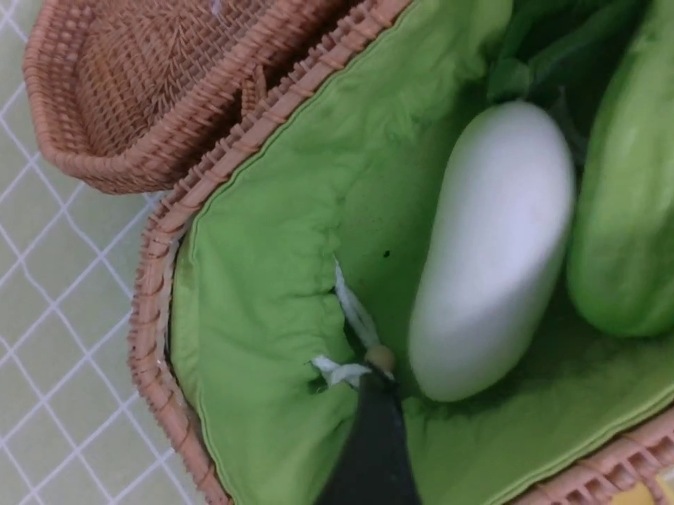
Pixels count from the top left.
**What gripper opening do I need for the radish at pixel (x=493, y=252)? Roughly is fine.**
51mm

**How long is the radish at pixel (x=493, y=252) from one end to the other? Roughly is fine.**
118mm

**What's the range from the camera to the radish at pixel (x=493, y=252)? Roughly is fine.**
241mm

